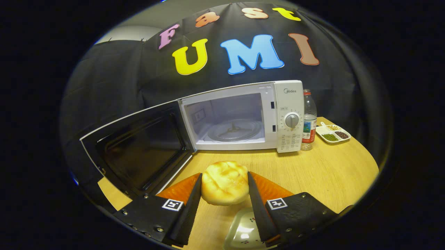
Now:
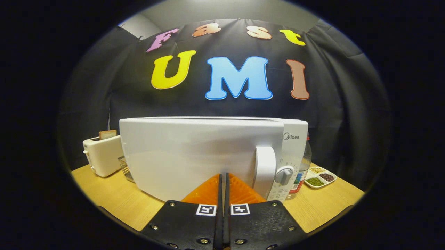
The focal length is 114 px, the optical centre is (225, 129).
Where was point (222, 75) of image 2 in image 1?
[237, 53]
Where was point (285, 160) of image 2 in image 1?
[289, 107]
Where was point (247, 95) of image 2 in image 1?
[263, 66]
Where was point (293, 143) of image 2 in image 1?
[293, 95]
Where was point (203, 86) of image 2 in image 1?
[224, 65]
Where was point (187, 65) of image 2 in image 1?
[204, 51]
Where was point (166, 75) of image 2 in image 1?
[189, 63]
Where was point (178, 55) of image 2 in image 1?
[192, 44]
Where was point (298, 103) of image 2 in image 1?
[311, 68]
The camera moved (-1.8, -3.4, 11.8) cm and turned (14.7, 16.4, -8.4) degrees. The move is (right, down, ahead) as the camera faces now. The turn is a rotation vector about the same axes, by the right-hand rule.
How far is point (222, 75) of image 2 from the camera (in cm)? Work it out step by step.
Same point in image 1: (237, 53)
Lens distortion: too large to triangulate
Depth ≈ 52.6 cm
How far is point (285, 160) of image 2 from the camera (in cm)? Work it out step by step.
Same point in image 1: (289, 107)
Lens distortion: too large to triangulate
Depth ≈ 17.0 cm
